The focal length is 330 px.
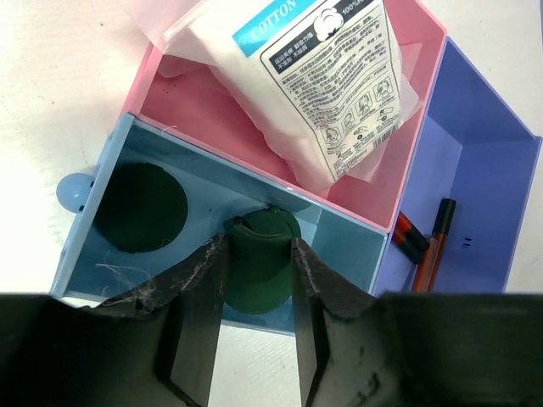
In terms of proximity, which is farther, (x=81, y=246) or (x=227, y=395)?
(x=227, y=395)

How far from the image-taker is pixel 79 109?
184 mm

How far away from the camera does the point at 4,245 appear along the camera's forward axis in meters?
0.171

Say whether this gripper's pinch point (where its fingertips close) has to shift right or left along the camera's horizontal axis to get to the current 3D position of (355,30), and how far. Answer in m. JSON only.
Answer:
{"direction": "right", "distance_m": 0.041}

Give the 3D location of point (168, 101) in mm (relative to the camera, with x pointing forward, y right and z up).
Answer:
(203, -63, 65)

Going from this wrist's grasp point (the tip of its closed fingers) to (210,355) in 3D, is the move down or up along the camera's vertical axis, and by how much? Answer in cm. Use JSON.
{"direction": "down", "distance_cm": 3.5}

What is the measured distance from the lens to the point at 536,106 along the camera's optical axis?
46.1 cm

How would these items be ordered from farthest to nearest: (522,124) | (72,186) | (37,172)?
1. (522,124)
2. (37,172)
3. (72,186)

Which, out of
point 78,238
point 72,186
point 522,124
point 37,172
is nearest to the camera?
point 78,238

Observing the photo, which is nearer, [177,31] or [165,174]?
[177,31]

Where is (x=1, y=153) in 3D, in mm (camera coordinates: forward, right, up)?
(167, -137, 27)

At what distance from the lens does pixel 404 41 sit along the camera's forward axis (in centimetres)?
24.4

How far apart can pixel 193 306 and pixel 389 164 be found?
0.180 metres

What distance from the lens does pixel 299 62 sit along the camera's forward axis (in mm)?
137

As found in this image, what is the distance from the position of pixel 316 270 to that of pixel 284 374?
20.4cm

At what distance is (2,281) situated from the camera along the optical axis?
6.74 inches

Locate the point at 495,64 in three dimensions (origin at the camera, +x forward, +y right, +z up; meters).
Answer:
(0.398, 0.270, 0.172)

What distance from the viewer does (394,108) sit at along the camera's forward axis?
7.27 inches

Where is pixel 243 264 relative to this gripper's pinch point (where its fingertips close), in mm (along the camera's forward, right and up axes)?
(3, -7, -10)

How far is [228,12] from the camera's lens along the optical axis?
12.6 cm

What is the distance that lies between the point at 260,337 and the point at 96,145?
17.6cm

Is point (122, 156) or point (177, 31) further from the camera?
point (122, 156)

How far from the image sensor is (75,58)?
0.181m

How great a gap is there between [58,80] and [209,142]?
0.288ft

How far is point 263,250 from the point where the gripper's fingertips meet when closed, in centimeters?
0.5

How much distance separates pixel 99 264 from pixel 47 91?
97mm

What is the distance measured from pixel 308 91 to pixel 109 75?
0.391 feet
